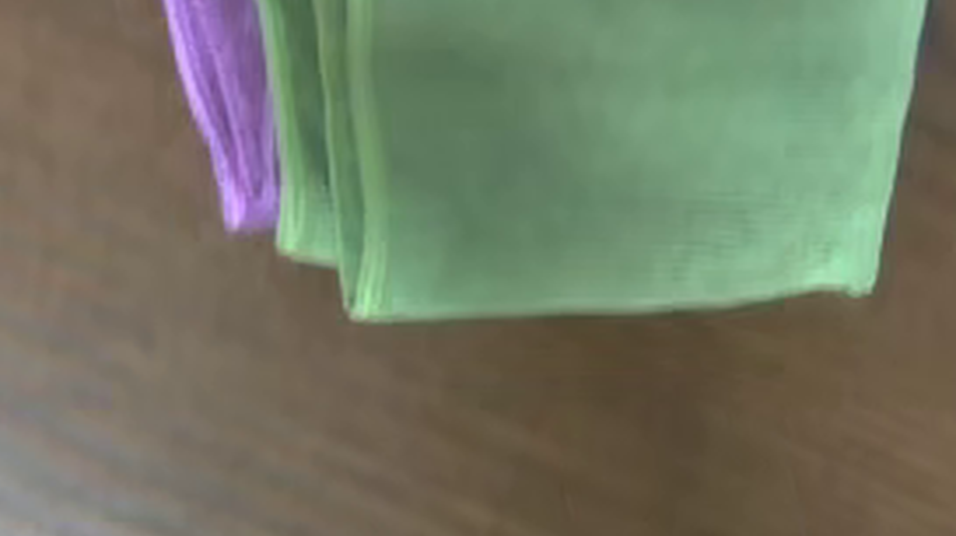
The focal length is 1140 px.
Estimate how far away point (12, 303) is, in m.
0.274
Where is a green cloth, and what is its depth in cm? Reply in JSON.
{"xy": [597, 19], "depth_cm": 24.3}
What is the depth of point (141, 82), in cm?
27.7
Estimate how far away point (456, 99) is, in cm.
24.1
